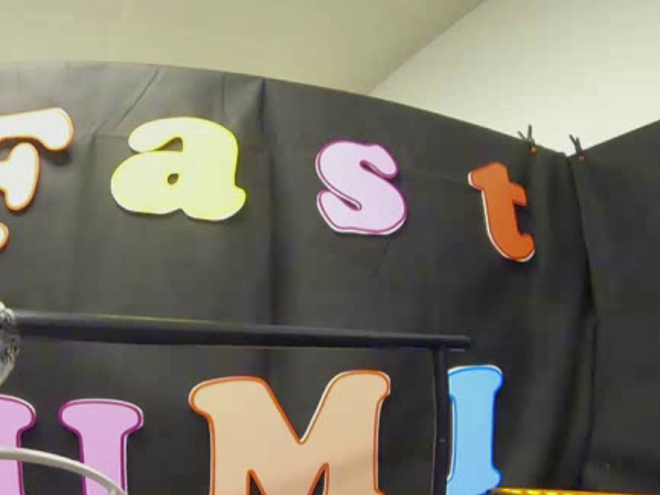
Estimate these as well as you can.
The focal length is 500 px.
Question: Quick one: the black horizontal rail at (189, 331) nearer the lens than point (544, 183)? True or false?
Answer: True

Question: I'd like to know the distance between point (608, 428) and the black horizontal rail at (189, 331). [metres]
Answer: 0.898 m

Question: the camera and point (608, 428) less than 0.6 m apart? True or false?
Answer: False

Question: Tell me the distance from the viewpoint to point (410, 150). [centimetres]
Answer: 95.7 cm

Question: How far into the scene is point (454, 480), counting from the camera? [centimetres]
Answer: 63.3 cm

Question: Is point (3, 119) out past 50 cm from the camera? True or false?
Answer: True

